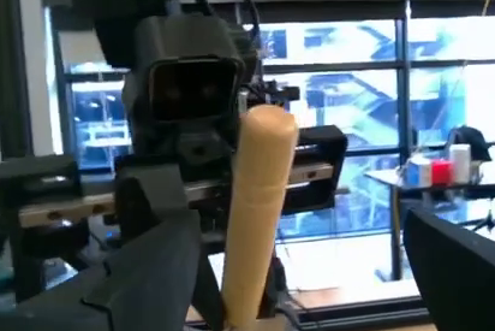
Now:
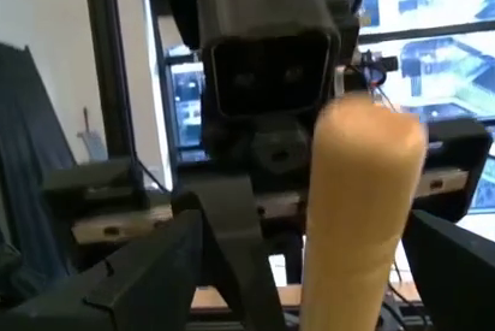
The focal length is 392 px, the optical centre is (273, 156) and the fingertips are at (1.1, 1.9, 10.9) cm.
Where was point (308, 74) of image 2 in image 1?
[220, 91]
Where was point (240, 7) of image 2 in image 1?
[171, 39]
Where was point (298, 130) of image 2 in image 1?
[213, 132]
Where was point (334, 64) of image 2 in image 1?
[240, 87]
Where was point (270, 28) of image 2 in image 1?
[194, 56]
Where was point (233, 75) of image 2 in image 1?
[165, 88]
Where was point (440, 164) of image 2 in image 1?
[315, 160]
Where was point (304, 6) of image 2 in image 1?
[218, 41]
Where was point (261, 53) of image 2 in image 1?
[185, 73]
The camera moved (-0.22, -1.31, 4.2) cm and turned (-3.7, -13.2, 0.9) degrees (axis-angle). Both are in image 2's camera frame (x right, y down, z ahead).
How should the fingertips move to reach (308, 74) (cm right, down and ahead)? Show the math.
Match in image 1: (220, 91)
Lens distortion: too large to triangulate
Estimated depth ≈ 15.7 cm
Right of the camera = (x − centre x) × depth / focal length = (308 − 273) × 15.7 / 392 = 1.4 cm
Down from the camera = (y − centre y) × depth / focal length = (74 − 156) × 15.7 / 392 = -3.3 cm
From the fingertips = (right, down, depth) − fingertips = (1.4, -3.3, 15.7) − (1.1, 1.9, 10.9) = (0.3, -5.2, 4.8) cm
Is that point where the fingertips would close? no
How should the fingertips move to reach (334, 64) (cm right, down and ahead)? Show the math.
Match in image 1: (240, 87)
Lens distortion: small
With the camera's turn undone = (240, 87) rotated by (3.7, 13.2, -0.9) degrees = (330, 60)
Parallax in x = 330 − 334 = -4 px, too small to triangulate
Estimated depth ≈ 15.6 cm
Right of the camera = (x − centre x) × depth / focal length = (334 − 273) × 15.6 / 392 = 2.4 cm
Down from the camera = (y − centre y) × depth / focal length = (64 − 156) × 15.6 / 392 = -3.7 cm
From the fingertips = (right, down, depth) − fingertips = (2.4, -3.7, 15.6) − (1.1, 1.9, 10.9) = (1.3, -5.6, 4.7) cm
Is that point where the fingertips would close? no
